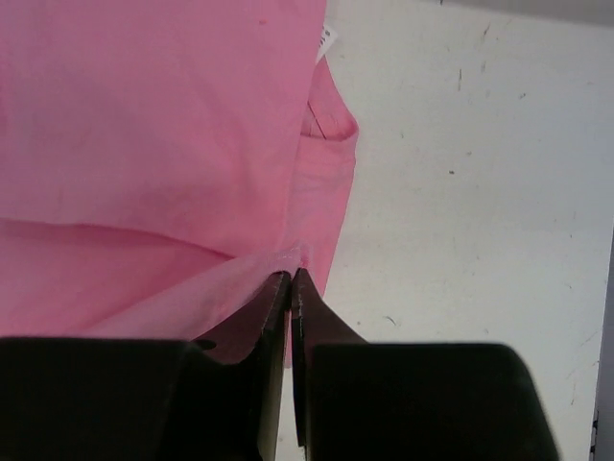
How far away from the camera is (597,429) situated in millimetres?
391

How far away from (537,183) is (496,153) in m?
0.053

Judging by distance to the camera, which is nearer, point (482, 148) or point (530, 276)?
point (482, 148)

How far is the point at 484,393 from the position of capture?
3.1 cm

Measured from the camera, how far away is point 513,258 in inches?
12.56

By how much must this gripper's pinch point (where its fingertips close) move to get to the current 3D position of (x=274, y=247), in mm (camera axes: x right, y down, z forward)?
(-14, -9, 90)

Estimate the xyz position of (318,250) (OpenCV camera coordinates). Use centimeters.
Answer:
(0.8, 1.0, 25.7)

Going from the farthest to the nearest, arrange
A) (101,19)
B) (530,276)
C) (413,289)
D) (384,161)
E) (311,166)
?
1. (530,276)
2. (413,289)
3. (384,161)
4. (311,166)
5. (101,19)

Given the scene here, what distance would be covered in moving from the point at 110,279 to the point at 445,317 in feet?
0.806

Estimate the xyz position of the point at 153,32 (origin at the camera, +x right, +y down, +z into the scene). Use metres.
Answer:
(-0.084, -0.111, 0.202)

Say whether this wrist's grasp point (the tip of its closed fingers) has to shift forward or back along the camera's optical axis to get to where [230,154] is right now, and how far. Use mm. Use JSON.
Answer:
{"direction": "forward", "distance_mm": 72}

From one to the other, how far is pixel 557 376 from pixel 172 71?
0.414 metres

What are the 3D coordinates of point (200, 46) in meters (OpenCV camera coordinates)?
(-0.060, -0.107, 0.210)

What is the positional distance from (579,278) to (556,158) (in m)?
0.116

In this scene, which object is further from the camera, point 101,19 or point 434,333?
point 434,333

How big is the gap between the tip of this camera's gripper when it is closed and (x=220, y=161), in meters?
0.102

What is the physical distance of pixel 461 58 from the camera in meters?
0.279

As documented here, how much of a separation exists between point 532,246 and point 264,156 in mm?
249

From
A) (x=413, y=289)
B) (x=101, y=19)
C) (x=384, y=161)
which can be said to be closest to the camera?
(x=101, y=19)

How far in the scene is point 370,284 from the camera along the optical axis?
0.277 m

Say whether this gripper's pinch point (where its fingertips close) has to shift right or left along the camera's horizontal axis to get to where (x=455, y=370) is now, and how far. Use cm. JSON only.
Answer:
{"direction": "right", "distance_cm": 1.9}

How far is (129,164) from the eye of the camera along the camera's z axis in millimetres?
203

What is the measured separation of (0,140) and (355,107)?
0.666 ft

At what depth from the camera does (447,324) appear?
0.304 m

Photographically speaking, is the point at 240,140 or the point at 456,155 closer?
the point at 240,140

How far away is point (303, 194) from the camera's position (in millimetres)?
249

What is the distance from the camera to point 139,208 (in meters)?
0.207
